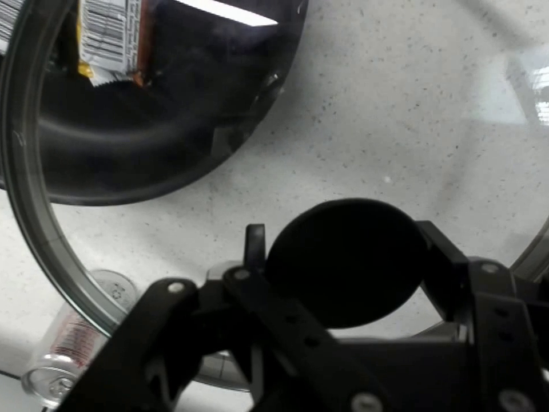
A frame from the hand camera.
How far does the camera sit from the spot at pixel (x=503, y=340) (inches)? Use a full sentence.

The distance from the camera to the spot at pixel (x=503, y=340) is 3.4 in.

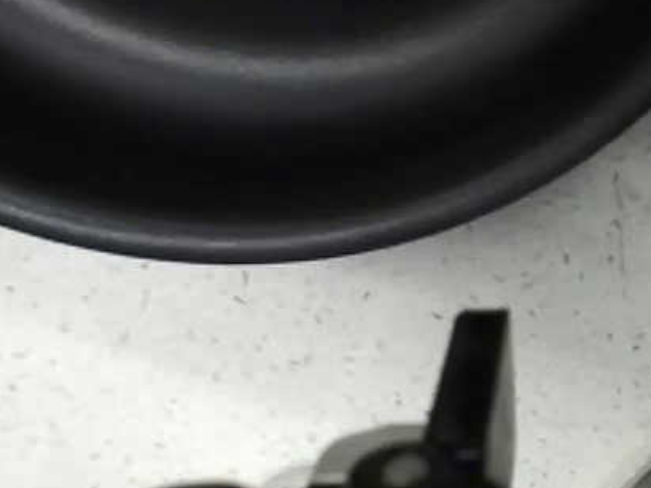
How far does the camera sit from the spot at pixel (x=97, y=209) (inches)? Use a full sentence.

The distance from the camera to the spot at pixel (x=97, y=209) is 11.3 in.

